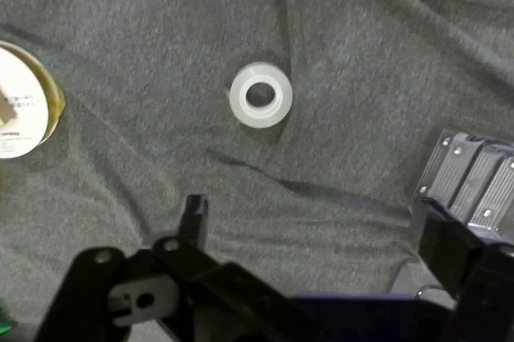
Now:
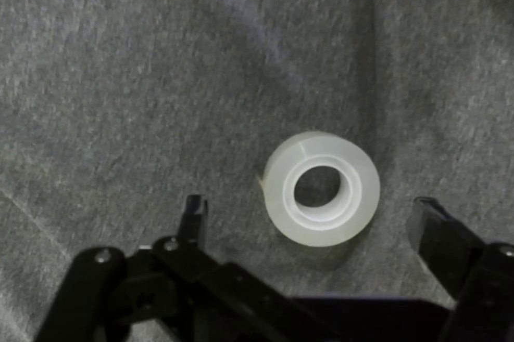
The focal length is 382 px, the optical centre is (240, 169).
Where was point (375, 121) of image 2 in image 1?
[292, 54]
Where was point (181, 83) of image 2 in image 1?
[180, 37]
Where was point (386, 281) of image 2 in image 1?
[304, 149]
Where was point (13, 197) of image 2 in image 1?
[91, 109]
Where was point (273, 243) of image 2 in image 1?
[238, 129]
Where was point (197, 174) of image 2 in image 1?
[193, 91]
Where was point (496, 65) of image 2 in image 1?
[359, 17]
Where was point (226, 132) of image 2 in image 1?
[208, 65]
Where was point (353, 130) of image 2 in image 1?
[280, 60]
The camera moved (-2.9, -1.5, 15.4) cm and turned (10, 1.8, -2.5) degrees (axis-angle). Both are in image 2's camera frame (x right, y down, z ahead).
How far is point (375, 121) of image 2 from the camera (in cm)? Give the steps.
Same point in image 1: (292, 54)
Lens distortion: small
Without the rotation = (292, 54) rotated by (-10, -1.8, 2.5) degrees = (282, 126)
Disparity in x = 282 - 375 = -93 px
Pixels from centre = 282 - 240 = 42 px
Depth = (focal length × move right - pixels from centre × move ahead) / disparity = (382 × (-2.9) - 42 × 15.4) / (-93) = (-1107.8 - 646.8) / (-93) = -1754.6 / (-93) = 18.9 cm
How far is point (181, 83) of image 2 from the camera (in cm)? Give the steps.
Same point in image 1: (180, 37)
Lens distortion: small
Without the rotation = (180, 37) rotated by (-10, -1.8, 2.5) degrees = (175, 105)
Disparity in y = 105 - 83 = 22 px
Pixels from centre = 105 - 169 = -64 px
Depth = (focal length × move down - pixels from centre × move ahead) / disparity = (382 × (-1.5) - (-64) × 15.4) / 22 = (-573 - (-985.6)) / 22 = 412.6 / 22 = 18.8 cm
